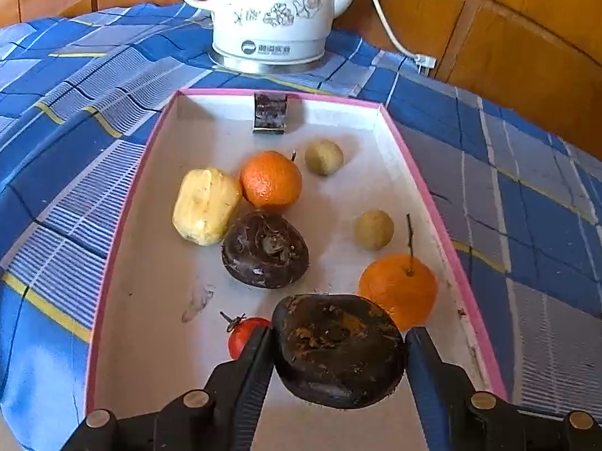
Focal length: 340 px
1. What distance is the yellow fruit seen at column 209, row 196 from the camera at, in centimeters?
18.3 centimeters
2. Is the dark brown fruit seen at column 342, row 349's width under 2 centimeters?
no
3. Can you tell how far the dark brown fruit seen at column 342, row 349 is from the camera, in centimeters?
10.5 centimeters
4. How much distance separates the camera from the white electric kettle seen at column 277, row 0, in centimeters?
29.4 centimeters
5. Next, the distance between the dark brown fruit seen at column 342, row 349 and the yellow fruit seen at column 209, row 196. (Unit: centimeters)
12.3 centimeters
